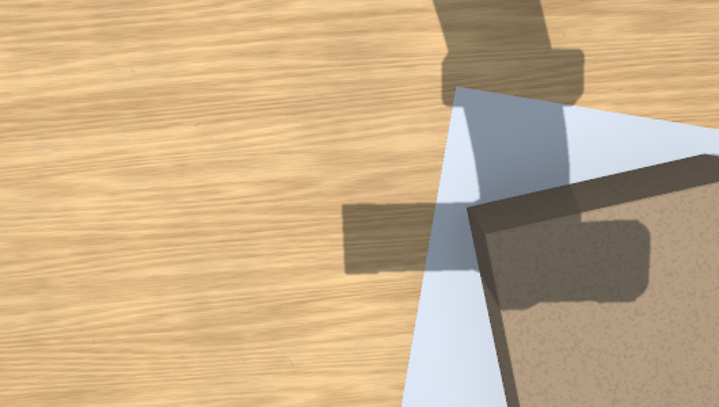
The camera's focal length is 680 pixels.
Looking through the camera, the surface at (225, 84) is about 39.2 cm away.
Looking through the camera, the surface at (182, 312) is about 41.6 cm away.
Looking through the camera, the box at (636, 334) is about 33.0 cm away.
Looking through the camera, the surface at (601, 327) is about 33.0 cm away.
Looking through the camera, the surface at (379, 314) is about 41.2 cm away.
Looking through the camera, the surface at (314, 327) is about 41.5 cm away.
